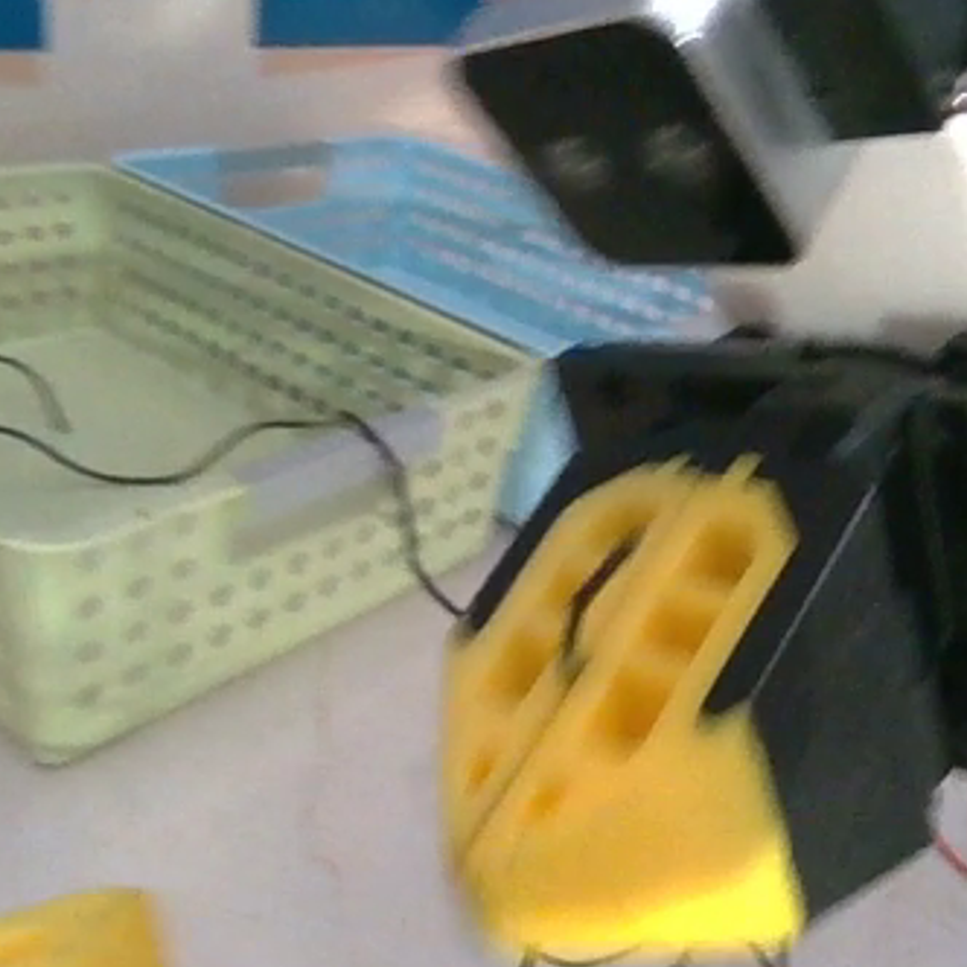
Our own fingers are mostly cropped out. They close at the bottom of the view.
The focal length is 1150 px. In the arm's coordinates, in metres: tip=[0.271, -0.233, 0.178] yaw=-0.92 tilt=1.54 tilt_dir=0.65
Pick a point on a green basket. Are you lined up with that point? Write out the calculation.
Green basket: pixel (77, 607)
Going straight down, the gripper lands: below the image
Gap right in the image ≈ -0.114 m
Gap up in the image ≈ 0.181 m
Image right, in the arm's axes = (cos(yaw), sin(yaw)) = (cos(-0.92), sin(-0.92)) = (0.606, -0.796)
Image up, in the arm's axes = (-sin(yaw), cos(yaw)) = (0.796, 0.606)
Move = gap right × image right + gap up × image up = -0.114 × (0.606, -0.796) + 0.181 × (0.796, 0.606) = (0.075, 0.200) m
New position = tip + move = (0.271, -0.233) + (0.075, 0.200) = (0.346, -0.033) m
Distance to move = √(0.075² + 0.200²) = 0.214 m
Lined up (within 0.02 m)? 0.214 ≥ 0.02, so no
